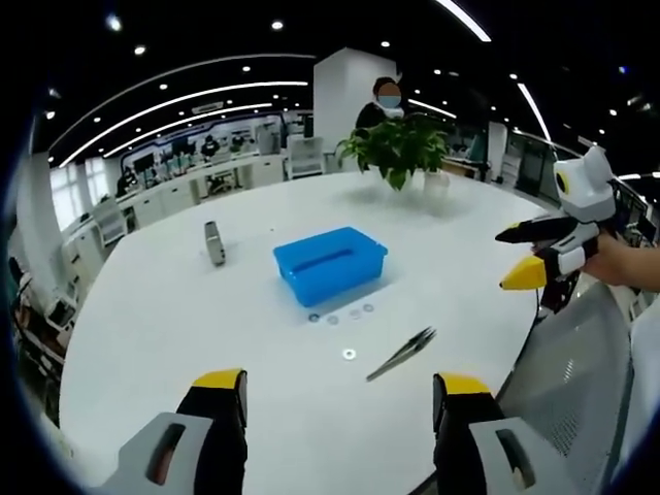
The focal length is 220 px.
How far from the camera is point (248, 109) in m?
3.837

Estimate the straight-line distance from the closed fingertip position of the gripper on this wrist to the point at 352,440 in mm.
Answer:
124

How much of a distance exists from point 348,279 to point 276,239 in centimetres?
24.7

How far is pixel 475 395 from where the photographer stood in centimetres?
7.2

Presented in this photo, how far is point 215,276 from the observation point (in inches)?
15.16

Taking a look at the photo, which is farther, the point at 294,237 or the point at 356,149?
the point at 356,149

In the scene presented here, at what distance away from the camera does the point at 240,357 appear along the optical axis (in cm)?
24.5

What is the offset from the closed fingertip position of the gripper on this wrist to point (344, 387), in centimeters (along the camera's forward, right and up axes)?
(10.4, -0.1, -7.6)

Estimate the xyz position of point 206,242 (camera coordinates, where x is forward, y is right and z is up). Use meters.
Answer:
(0.377, -0.275, 0.051)

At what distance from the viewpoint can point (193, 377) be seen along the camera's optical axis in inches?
8.16

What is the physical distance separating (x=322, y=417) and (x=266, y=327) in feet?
0.497

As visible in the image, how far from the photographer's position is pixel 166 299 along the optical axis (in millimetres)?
322

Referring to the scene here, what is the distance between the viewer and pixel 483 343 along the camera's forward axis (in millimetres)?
253

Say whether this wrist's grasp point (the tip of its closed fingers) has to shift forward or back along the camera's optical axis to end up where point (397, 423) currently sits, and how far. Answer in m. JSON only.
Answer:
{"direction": "forward", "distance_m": 0.064}

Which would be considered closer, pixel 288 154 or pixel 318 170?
pixel 288 154

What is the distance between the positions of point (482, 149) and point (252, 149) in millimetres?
4891

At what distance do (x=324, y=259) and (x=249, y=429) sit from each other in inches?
12.71

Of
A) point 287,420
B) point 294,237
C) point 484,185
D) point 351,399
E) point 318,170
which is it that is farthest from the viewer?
point 318,170

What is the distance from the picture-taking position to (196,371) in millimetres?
216

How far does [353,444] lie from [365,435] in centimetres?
1.6

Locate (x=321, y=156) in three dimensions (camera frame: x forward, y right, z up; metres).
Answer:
(2.525, -0.275, 1.439)

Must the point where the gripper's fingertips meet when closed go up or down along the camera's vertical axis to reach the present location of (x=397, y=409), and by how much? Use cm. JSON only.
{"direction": "down", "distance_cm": 9.4}

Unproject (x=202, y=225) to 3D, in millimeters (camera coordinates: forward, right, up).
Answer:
(613, -471, 144)

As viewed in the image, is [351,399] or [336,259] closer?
[351,399]

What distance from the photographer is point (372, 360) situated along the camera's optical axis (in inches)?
9.80

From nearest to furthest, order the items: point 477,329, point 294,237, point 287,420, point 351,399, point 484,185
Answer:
point 287,420 → point 351,399 → point 477,329 → point 294,237 → point 484,185

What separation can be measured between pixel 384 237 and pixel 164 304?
0.505 metres
